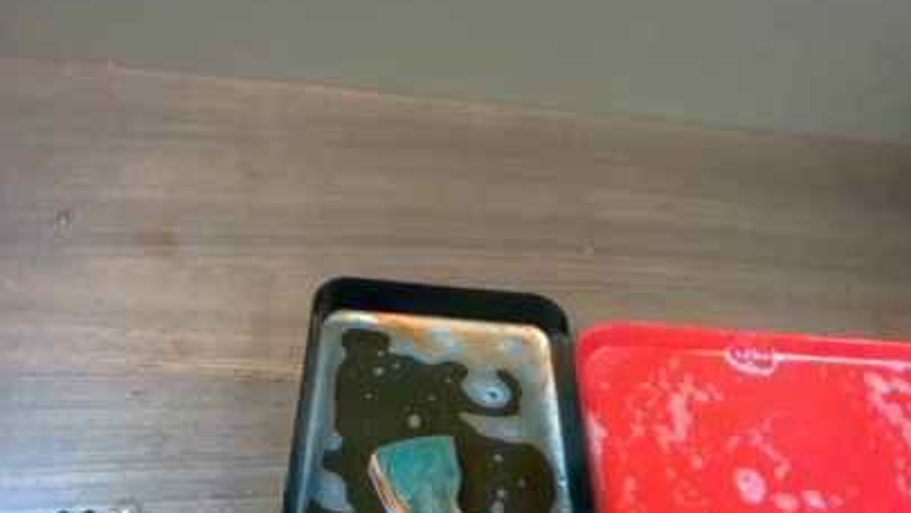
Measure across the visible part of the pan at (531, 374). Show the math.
Actual span ≈ 19.3 cm
Opposite edges: (288, 476), (587, 480)
Span in pixels = √((587 - 288)² + (480 - 476)²) = 299 px
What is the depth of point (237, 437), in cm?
47.8
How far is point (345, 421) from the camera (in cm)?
49.1
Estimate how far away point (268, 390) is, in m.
0.506
